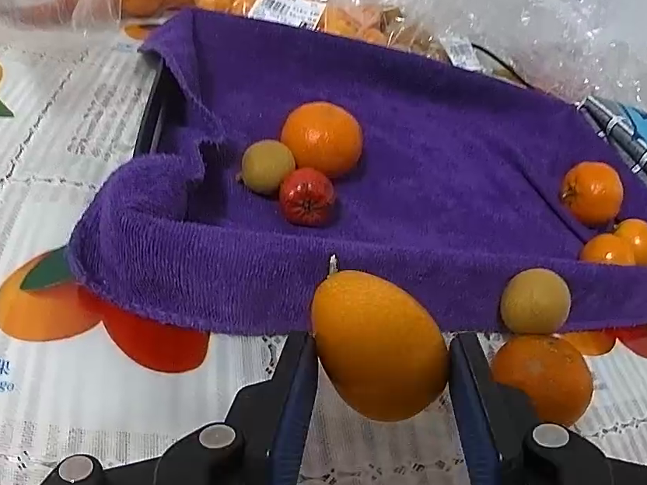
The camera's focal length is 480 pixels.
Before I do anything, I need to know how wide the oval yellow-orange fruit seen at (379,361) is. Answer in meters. Approximately 0.030 m
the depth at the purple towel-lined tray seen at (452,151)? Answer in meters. Approximately 0.312 m
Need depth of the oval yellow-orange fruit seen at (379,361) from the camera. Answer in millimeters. Approximately 111 mm
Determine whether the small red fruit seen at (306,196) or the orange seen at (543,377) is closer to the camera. The orange
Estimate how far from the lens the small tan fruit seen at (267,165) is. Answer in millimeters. Approximately 202 mm
